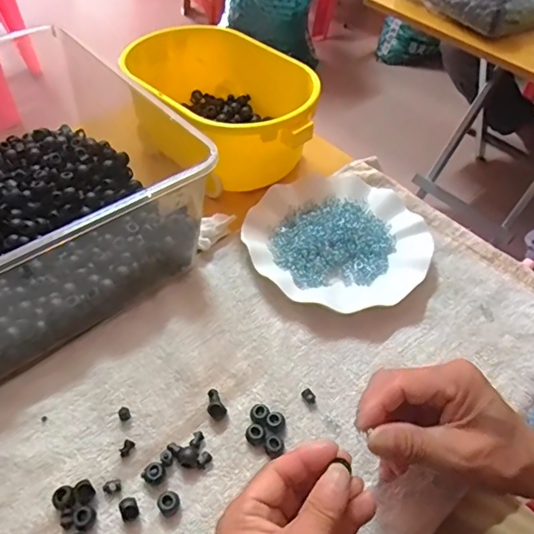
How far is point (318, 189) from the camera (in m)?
0.50
